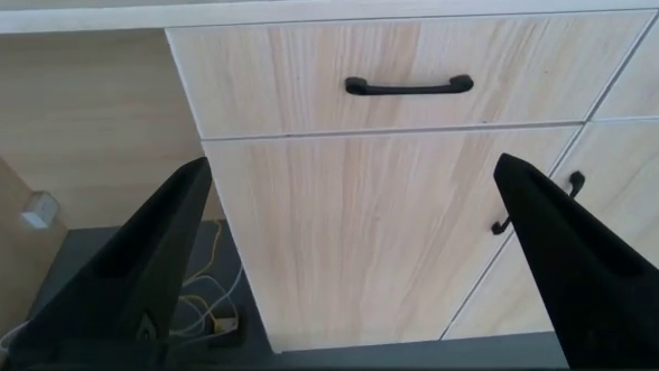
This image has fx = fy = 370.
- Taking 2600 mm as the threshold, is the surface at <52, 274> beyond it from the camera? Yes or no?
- no
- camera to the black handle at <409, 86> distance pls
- The black handle at <409, 86> sits about 375 mm away.
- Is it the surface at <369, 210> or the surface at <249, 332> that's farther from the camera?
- The surface at <249, 332> is more distant.
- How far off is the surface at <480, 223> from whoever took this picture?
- Looks like 663 mm.
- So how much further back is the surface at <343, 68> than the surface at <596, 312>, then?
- 285 mm behind.
